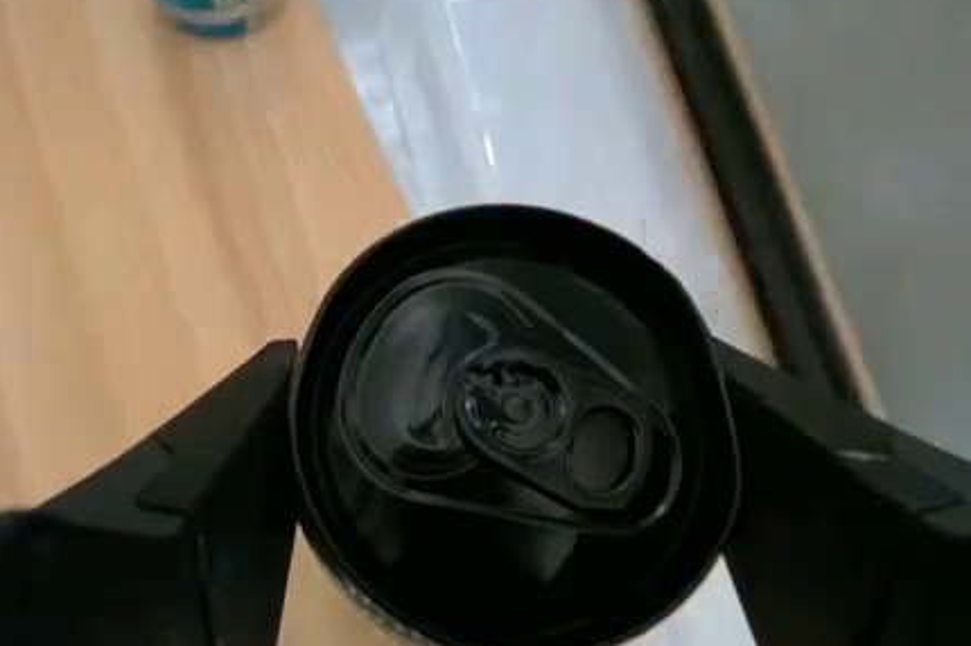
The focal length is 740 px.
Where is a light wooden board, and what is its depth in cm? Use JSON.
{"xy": [105, 193], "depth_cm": 26.4}
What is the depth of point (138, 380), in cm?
24.3
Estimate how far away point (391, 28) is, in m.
0.343
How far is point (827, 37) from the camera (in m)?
1.301
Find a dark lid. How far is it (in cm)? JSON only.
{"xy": [515, 443], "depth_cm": 8.7}
